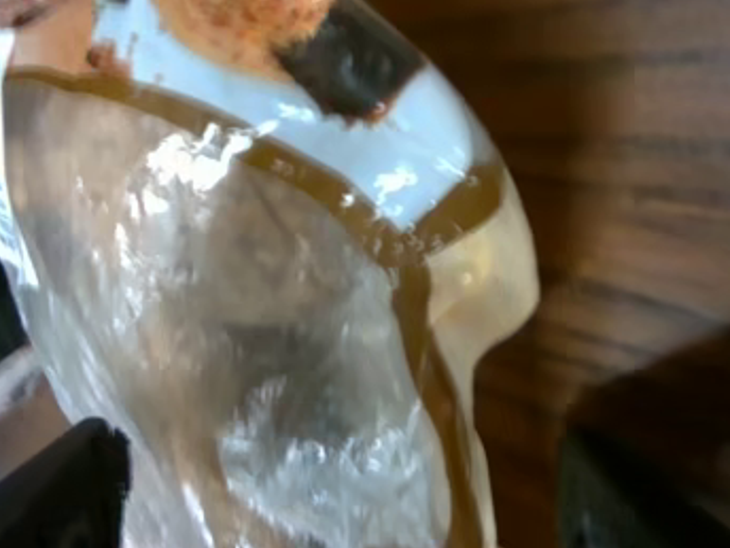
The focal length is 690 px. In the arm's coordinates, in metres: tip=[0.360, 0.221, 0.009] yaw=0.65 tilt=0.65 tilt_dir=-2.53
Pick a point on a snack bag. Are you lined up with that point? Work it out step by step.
Snack bag: pixel (242, 194)
Where the gripper would land, going straight down: (355, 458)
Gap right in the picture ≈ -0.012 m
Gap up in the picture ≈ 0.038 m
Picture right, in the arm's axes = (cos(yaw), sin(yaw)) = (cos(0.65), sin(0.65)) = (0.796, 0.605)
Picture up, in the arm's axes = (-sin(yaw), cos(yaw)) = (-0.605, 0.796)
Move = gap right * picture right + gap up * picture up = -0.012 * (0.796, 0.605) + 0.038 * (-0.605, 0.796) = (-0.033, 0.023) m
Goal = tip + move = (0.360, 0.221) + (-0.033, 0.023) = (0.327, 0.244) m
Distance to move = sqrt((-0.033)^2 + 0.023^2) = 0.040 m
Lined up (within 0.02 m)? 0.040 >= 0.02, so no
